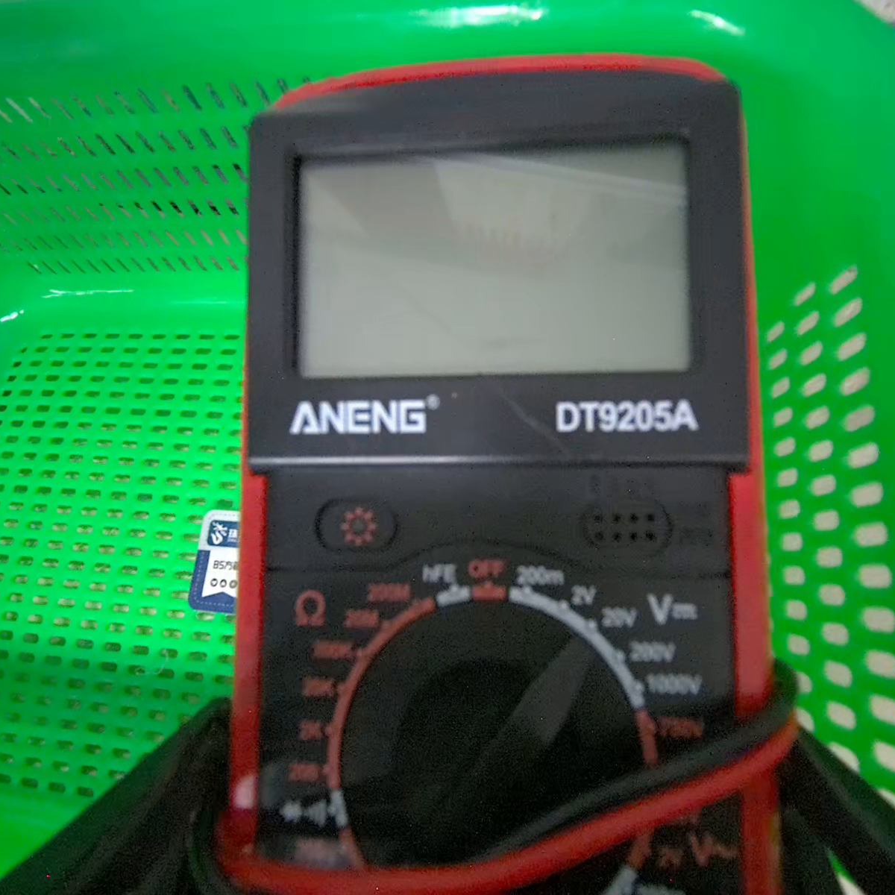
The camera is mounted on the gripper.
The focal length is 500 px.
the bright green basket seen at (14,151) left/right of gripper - left
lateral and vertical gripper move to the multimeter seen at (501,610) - 0.1 cm to the right; 3.2 cm up
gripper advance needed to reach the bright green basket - 13.1 cm
